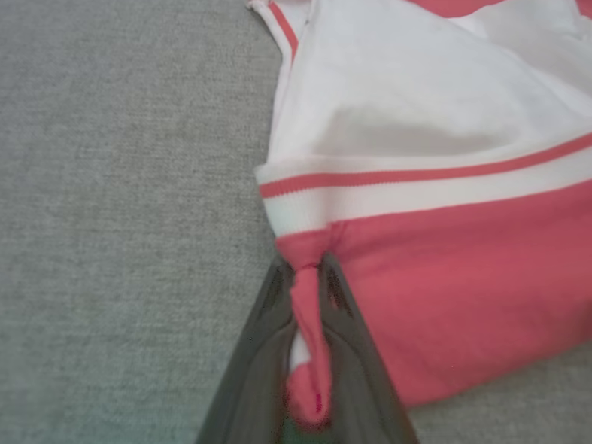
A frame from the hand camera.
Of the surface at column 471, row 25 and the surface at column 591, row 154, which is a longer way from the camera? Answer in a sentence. Seen from the camera, of the surface at column 471, row 25 and the surface at column 591, row 154 the further one is the surface at column 471, row 25.
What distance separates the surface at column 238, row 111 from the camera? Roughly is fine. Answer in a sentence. The z-distance from the camera to the surface at column 238, row 111 is 126 millimetres.
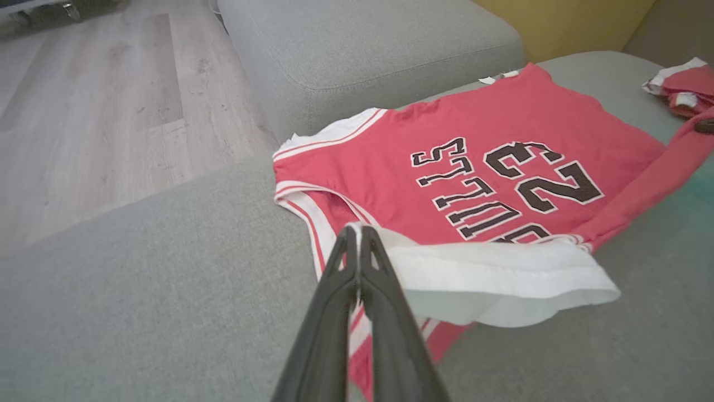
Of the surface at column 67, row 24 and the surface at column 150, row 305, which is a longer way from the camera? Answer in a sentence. Seen from the camera, of the surface at column 67, row 24 and the surface at column 150, row 305 the further one is the surface at column 67, row 24.
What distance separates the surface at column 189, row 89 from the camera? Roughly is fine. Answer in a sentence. The z-distance from the camera to the surface at column 189, row 89 is 1076 millimetres.
